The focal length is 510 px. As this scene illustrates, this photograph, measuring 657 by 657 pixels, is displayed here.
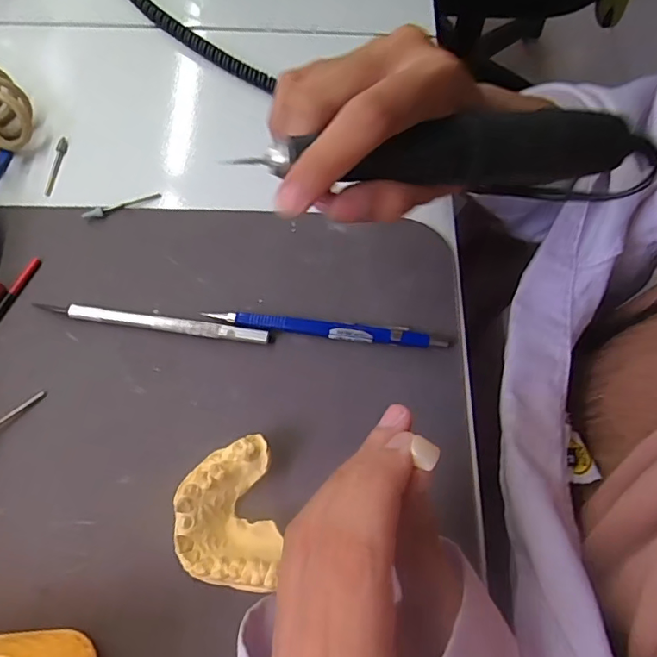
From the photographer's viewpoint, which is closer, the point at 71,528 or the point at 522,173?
the point at 522,173

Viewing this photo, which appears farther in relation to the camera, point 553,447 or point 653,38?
point 653,38

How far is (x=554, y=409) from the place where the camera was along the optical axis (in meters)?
0.271

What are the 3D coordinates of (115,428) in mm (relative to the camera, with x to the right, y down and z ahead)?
(-114, 54, 272)

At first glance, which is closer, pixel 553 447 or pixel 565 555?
pixel 565 555

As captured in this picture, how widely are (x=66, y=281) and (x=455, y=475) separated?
250mm

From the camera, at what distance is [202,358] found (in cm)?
28.8

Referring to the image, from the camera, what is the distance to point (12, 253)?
311 mm

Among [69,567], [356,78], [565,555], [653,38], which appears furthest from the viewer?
[653,38]

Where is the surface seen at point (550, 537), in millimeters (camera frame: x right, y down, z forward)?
(100, 94, 229)

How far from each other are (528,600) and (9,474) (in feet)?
0.861

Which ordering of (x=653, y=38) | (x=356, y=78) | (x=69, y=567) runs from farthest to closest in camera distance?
(x=653, y=38) > (x=69, y=567) > (x=356, y=78)

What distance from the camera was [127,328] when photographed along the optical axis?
0.960 feet

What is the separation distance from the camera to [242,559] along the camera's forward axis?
232 millimetres

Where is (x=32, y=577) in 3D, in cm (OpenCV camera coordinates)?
(-14.3, 12.0, 24.4)

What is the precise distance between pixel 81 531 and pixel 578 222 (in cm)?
32.2

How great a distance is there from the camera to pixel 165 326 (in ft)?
0.952

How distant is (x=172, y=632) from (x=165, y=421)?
0.330ft

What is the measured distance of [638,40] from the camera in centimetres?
151.9

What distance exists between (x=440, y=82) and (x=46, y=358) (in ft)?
0.814

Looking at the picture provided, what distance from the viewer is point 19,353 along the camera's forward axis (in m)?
0.287

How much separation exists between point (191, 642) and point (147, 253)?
0.698 feet

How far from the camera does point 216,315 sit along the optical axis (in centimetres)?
29.4
